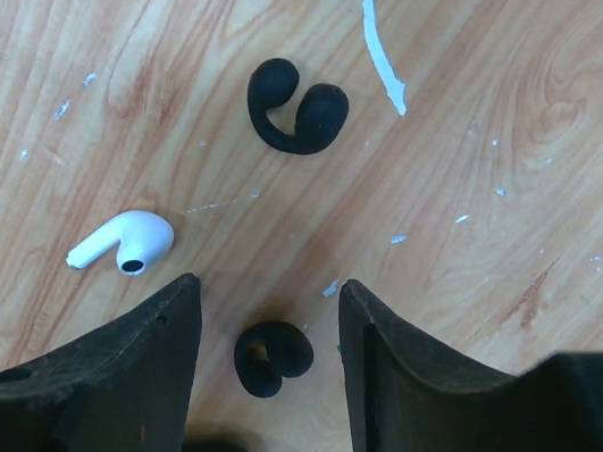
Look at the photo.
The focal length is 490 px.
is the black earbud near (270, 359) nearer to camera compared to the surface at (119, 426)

No

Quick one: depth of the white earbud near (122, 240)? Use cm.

13.8 cm

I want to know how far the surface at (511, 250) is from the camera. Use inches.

6.4 in

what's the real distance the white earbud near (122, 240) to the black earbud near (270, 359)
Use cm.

5.9 cm

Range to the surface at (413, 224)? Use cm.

15.3 cm

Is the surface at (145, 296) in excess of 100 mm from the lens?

Yes

